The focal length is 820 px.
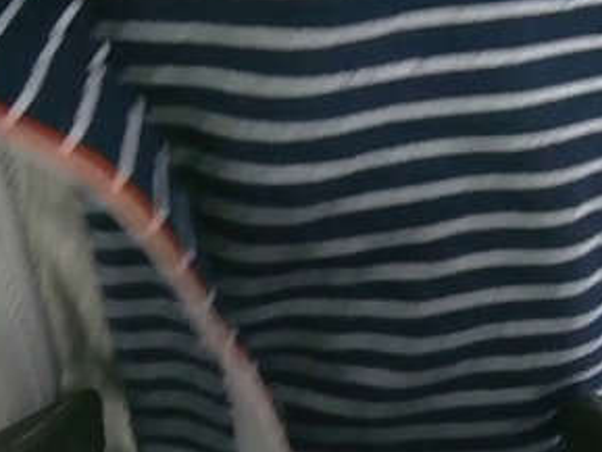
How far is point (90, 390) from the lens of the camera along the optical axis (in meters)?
0.145

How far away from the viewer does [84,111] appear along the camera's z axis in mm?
99

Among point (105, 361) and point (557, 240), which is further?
point (105, 361)

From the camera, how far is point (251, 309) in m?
0.133

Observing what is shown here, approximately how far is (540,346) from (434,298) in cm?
2.1

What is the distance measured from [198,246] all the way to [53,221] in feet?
0.119

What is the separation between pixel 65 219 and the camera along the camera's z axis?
0.471 ft

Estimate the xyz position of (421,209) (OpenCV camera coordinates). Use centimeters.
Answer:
(1.8, -0.2, 12.5)

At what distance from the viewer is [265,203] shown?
12.3 cm

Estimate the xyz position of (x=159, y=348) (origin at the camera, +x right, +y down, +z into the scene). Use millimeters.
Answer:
(-24, 21, 136)

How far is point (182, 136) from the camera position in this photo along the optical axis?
4.73 inches

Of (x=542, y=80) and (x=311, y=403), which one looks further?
(x=311, y=403)

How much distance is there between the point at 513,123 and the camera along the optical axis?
121 millimetres

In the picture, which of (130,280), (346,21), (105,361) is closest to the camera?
(346,21)

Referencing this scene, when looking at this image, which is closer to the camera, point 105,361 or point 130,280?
point 130,280

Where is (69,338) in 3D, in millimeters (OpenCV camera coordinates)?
(-43, 21, 152)

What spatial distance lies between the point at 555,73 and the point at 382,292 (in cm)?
4.2

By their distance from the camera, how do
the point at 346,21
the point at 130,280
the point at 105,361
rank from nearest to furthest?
the point at 346,21 < the point at 130,280 < the point at 105,361

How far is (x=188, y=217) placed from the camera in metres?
0.115

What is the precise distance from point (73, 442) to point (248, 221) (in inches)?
1.82

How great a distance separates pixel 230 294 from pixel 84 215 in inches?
1.14

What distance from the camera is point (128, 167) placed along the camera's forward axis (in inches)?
3.88
